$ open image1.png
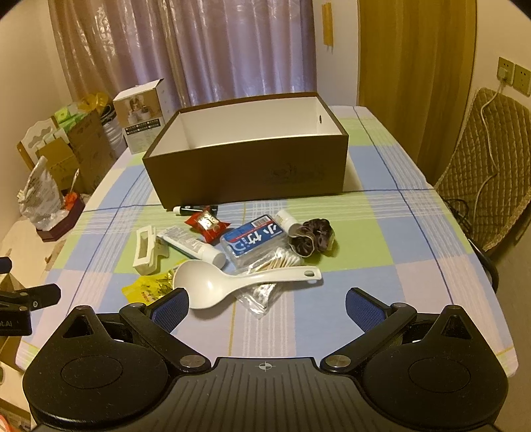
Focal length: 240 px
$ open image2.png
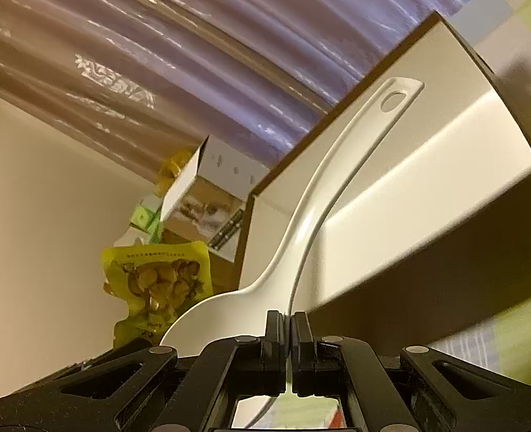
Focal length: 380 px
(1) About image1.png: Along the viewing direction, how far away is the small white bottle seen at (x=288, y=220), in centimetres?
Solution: Looks like 36.2 centimetres.
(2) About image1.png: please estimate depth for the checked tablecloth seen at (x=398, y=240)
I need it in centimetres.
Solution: It's roughly 34.9 centimetres from the lens.
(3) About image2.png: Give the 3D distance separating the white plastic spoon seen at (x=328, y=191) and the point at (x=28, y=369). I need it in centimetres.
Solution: Around 189.9 centimetres, point to point.
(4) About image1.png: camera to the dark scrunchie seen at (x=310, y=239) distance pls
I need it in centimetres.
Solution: Somewhere near 31.5 centimetres.
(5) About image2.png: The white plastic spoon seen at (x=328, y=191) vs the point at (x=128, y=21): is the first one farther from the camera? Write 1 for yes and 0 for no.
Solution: 0
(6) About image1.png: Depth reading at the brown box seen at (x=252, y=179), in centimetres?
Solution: I'd say 40.8 centimetres.
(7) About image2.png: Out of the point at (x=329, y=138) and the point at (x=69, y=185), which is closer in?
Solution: The nearer one is the point at (x=329, y=138).
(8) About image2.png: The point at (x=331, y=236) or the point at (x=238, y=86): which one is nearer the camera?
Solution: The point at (x=331, y=236) is nearer the lens.
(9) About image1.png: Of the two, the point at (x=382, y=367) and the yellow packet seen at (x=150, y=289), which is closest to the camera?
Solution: Looks like the point at (x=382, y=367).
